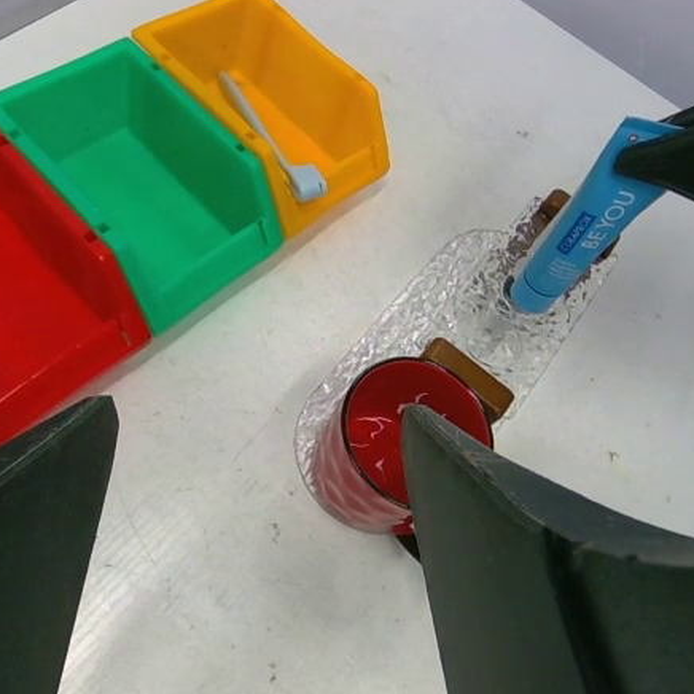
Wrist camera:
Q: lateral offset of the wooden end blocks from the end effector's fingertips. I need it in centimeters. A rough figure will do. right: 12
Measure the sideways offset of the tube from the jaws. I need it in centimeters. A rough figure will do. right: 18
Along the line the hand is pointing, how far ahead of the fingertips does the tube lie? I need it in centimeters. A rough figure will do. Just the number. 19
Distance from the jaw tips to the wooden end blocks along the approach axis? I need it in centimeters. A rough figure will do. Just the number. 14
